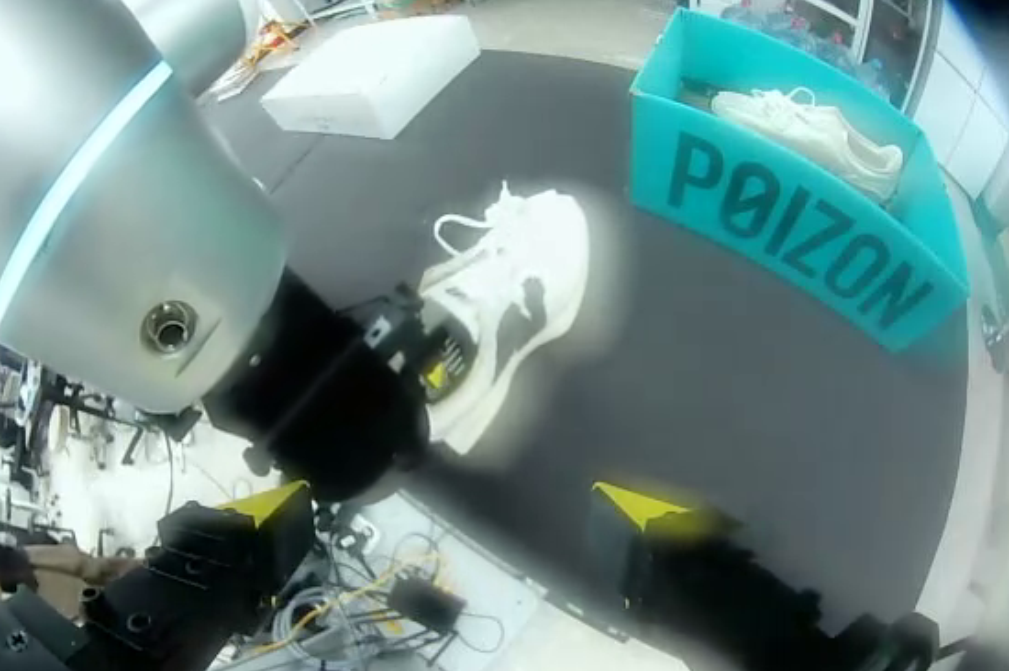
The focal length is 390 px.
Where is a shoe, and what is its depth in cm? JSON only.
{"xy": [514, 301], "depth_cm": 29.1}
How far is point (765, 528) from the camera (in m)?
0.242
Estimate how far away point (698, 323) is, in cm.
32.9
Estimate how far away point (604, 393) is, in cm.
33.9
